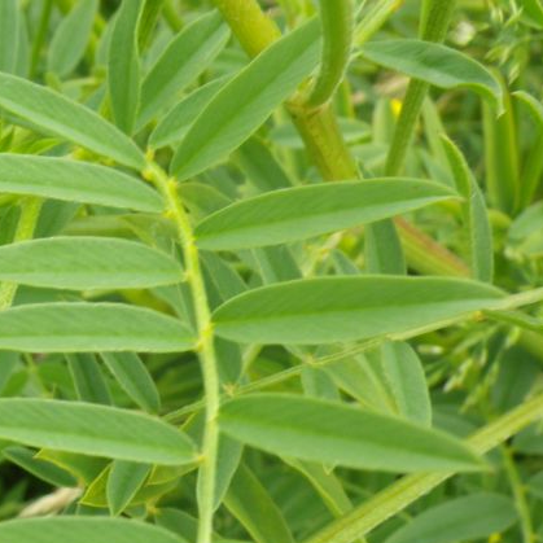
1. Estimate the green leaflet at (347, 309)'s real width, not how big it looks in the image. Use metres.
0.005 m
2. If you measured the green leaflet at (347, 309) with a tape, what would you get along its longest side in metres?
0.024 m
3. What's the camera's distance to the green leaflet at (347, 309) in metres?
0.157 m
